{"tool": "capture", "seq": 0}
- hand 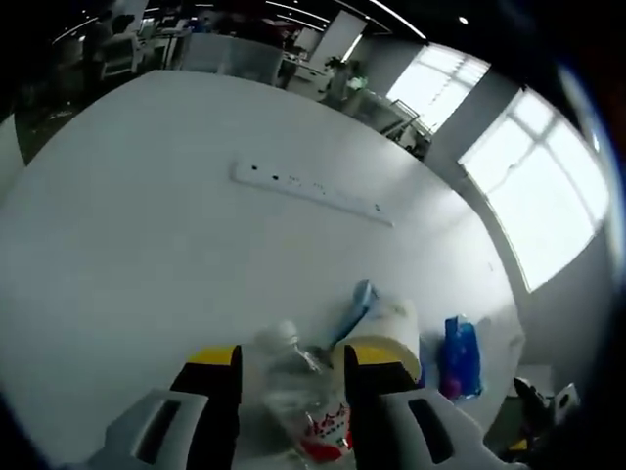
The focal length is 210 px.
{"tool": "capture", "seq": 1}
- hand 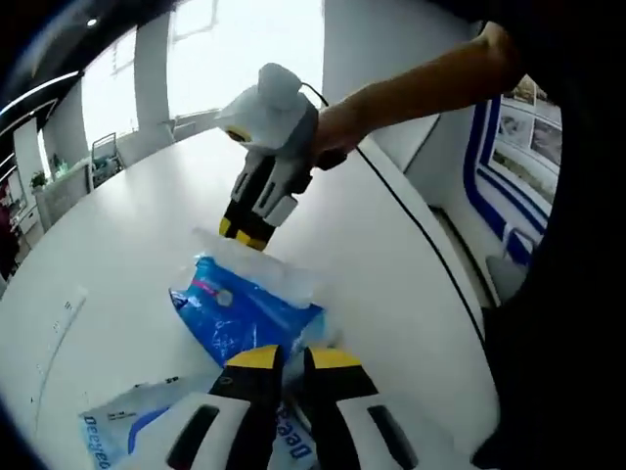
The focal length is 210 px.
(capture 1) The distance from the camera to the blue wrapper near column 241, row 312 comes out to 5.7 inches.
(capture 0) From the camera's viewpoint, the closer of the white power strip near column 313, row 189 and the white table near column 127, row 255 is the white table.
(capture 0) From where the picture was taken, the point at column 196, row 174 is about 9.2 inches away.
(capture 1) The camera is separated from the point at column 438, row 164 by 62.2 inches.
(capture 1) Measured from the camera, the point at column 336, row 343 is 7.2 inches away.
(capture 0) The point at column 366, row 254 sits 10.7 inches from the camera.
